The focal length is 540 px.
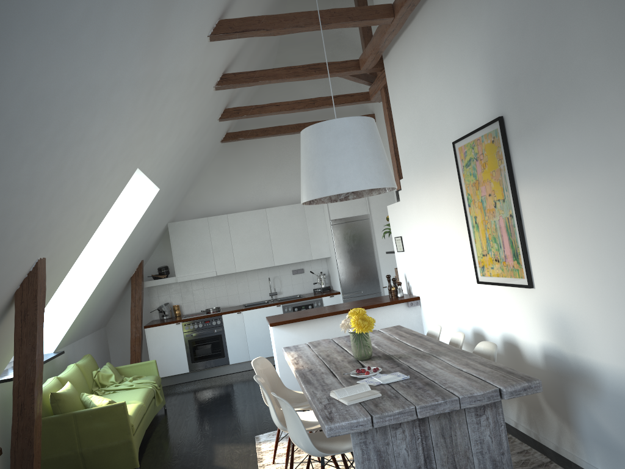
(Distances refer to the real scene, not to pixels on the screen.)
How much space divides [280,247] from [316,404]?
5535 millimetres

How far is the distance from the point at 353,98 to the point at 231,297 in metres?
3.68

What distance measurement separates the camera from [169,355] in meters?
7.83

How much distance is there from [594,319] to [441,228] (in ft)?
6.91

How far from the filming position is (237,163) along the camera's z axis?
885 centimetres

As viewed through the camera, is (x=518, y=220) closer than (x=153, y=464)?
Yes

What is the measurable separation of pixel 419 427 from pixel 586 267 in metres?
1.31

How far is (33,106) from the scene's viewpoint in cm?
252

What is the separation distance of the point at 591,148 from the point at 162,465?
161 inches

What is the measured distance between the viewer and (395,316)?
598 cm

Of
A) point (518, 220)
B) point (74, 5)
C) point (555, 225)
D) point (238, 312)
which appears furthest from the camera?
point (238, 312)

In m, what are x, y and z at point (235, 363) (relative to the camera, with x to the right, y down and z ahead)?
(-1.13, 1.91, 8.00)

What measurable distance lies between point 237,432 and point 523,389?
325 centimetres

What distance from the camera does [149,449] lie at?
5.11 metres

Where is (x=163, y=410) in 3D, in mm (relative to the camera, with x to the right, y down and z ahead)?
(-1788, 2110, 6486)

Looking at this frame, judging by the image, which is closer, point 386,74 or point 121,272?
point 386,74

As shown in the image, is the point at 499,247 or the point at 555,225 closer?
the point at 555,225

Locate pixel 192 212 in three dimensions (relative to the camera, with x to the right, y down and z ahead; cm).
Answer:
(-193, -35, 870)

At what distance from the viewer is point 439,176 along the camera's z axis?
4921 mm

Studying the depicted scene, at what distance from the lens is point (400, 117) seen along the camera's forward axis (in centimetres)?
569

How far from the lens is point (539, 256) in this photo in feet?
11.5

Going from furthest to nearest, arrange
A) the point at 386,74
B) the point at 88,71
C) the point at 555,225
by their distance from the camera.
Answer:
the point at 386,74, the point at 555,225, the point at 88,71

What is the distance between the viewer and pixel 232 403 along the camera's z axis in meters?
6.30
